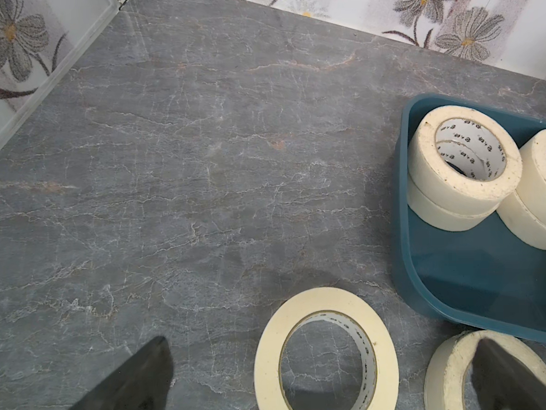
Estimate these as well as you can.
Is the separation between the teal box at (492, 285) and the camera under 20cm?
No

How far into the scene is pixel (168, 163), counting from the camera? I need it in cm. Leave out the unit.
37.0

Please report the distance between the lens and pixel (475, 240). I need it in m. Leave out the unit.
0.336

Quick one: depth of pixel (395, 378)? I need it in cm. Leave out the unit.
24.8

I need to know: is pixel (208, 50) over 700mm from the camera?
No

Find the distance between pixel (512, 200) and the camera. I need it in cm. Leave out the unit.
32.5

